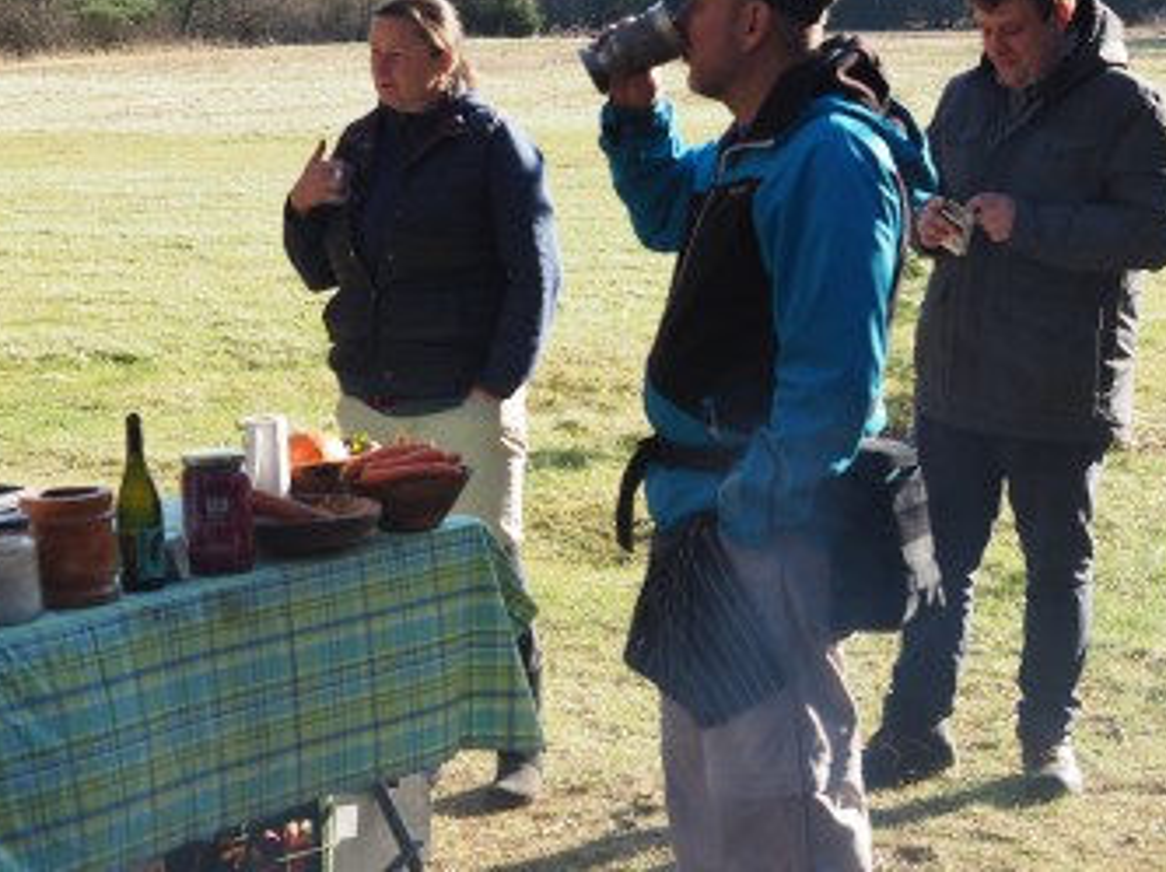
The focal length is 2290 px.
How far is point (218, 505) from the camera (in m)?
4.332
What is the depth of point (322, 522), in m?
4.453
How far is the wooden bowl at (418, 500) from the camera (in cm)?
468.0
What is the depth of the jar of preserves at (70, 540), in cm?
408.6
